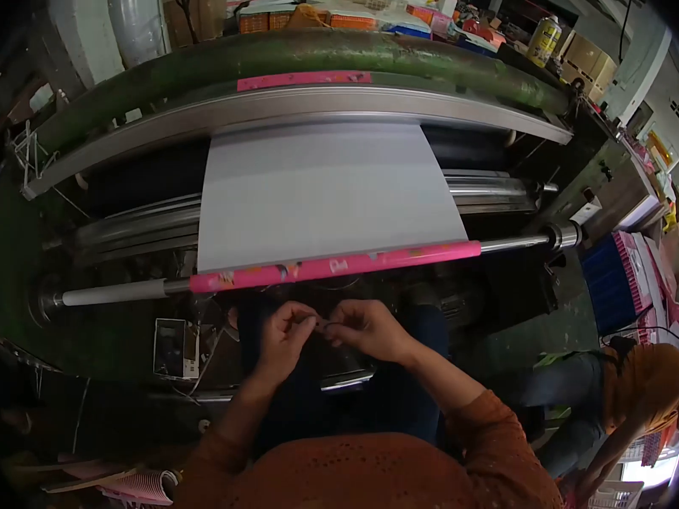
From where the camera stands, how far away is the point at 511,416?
25.4cm

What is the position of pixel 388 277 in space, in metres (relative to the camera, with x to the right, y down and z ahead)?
(0.194, 0.091, 1.024)

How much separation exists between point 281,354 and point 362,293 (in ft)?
2.447

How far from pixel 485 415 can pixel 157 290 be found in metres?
0.503

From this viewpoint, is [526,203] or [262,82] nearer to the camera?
[526,203]

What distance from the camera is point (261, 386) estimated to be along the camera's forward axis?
0.297 metres

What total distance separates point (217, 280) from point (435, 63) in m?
0.468

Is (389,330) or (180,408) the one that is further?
(180,408)

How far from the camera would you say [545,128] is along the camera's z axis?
39.2 centimetres

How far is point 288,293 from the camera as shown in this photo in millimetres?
1012

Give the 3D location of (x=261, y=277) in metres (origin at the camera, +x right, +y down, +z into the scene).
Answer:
(-0.108, 0.031, 0.348)

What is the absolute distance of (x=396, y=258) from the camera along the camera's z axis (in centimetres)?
37.4

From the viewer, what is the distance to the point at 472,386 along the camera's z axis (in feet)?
0.961

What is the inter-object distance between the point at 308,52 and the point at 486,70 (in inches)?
11.88

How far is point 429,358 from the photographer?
0.298 metres

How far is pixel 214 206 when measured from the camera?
1.318 feet

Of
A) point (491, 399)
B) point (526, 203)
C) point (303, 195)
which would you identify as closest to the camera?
point (491, 399)

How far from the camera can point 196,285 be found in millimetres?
335

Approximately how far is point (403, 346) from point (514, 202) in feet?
1.497

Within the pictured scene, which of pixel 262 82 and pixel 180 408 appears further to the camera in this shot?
pixel 180 408

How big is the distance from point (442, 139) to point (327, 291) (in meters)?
0.719

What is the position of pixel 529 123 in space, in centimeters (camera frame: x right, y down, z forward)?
(42.1, -29.5, 40.7)

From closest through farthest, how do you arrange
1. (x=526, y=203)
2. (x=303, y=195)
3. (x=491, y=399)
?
(x=491, y=399)
(x=303, y=195)
(x=526, y=203)
